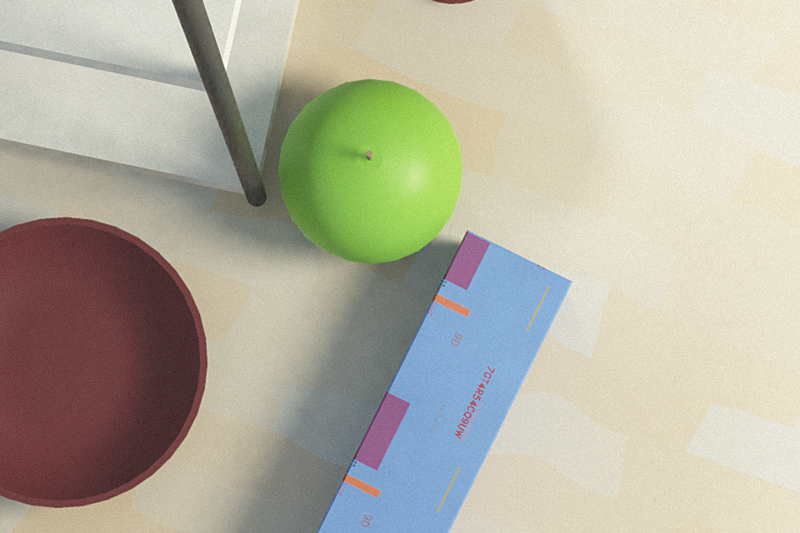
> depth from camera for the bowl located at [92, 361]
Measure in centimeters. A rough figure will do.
about 117 cm
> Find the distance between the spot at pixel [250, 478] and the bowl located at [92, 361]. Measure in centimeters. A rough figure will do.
about 8 cm
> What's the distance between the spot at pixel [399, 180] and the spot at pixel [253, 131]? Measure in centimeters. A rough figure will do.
about 8 cm
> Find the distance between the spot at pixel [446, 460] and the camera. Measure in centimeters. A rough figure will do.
about 112 cm
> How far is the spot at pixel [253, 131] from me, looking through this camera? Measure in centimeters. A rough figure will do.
about 116 cm
